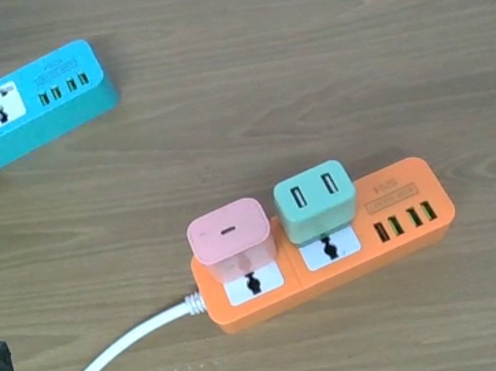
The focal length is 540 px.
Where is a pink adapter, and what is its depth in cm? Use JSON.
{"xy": [232, 238], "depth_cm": 28.2}
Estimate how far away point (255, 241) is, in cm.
28.0
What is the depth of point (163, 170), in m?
0.38
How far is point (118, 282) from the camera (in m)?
0.35
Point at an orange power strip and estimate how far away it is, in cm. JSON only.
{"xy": [404, 211], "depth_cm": 31.8}
